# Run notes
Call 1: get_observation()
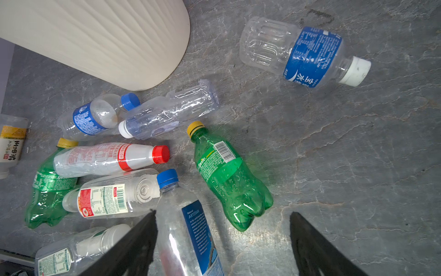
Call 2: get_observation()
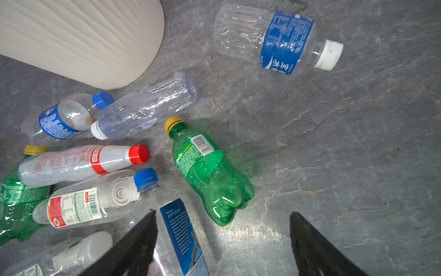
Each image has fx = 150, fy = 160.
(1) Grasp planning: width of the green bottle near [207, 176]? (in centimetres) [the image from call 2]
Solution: Around 6 cm across.
